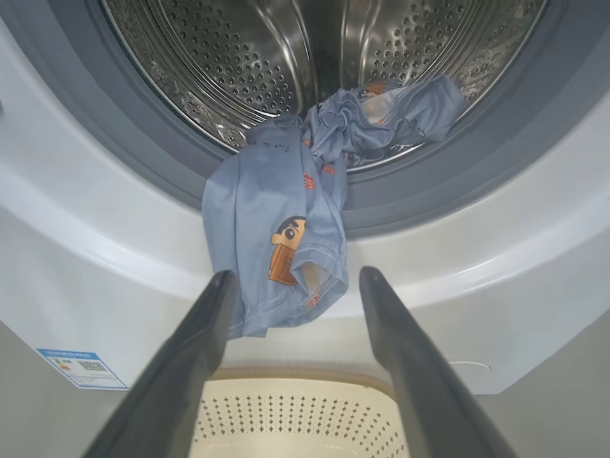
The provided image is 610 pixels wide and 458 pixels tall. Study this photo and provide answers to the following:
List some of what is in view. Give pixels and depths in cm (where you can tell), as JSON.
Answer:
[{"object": "rubber ring", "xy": [140, 145]}, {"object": "drum", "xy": [230, 57]}, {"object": "clothes", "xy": [275, 216], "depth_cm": 20.8}]

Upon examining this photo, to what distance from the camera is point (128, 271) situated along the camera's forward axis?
9.52 inches

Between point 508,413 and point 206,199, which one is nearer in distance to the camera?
point 206,199

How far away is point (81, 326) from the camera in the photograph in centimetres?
28.7

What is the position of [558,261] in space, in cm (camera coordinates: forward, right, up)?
(23.5, 19.4, -2.5)

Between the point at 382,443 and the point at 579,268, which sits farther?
the point at 382,443

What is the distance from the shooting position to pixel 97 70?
0.170 m

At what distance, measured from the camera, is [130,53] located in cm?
21.9

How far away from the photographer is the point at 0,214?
19.7 cm

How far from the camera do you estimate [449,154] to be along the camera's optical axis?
0.754 feet

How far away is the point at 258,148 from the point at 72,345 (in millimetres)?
275

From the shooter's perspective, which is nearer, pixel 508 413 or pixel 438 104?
pixel 438 104

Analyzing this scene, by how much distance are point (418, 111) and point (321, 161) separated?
9.3 cm

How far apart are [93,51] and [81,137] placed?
0.163 ft

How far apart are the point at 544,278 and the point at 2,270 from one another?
1.399 feet

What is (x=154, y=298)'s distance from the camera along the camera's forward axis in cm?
26.2

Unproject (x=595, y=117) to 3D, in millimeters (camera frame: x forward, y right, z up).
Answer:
(178, 173, 66)

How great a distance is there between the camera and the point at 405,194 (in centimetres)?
22.3
